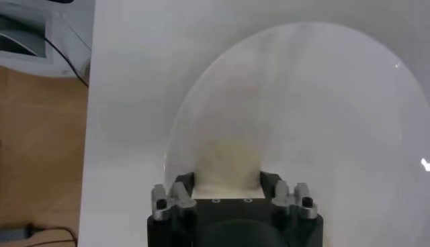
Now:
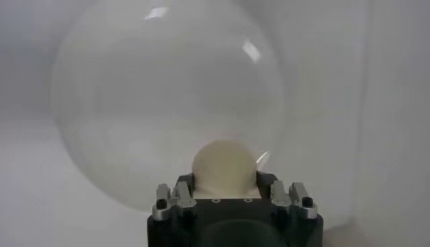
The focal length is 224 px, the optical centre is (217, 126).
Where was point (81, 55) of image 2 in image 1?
[211, 90]
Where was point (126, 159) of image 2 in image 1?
hidden
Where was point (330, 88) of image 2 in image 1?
out of view
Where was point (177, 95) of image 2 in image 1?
[315, 149]
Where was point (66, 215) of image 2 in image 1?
out of view
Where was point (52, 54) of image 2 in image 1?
[177, 87]
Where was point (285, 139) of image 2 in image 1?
out of view
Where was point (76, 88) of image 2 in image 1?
[197, 131]
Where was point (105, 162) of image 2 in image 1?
hidden
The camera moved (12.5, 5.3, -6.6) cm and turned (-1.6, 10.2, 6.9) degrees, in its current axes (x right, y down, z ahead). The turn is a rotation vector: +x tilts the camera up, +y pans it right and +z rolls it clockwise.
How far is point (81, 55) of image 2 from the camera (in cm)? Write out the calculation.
Match in image 1: (211, 90)
Lens distortion: small
Corrected for the turn = (211, 90) rotated by (1.6, -10.2, -6.9) degrees = (166, 86)
Shift in x = 166 - 81 = 85 px
Pixels from centre = 166 - 217 = -51 px
Depth = (focal length * move right - pixels from centre * move ahead) / shift = (224 * 12.5 - (-51) * (-6.6)) / 85 = (2800 - 336.6) / 85 = 2463.4 / 85 = 29.0 cm
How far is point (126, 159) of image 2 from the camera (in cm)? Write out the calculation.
Match in image 1: hidden, so can't triangulate
Estimated depth ~ 32.0 cm
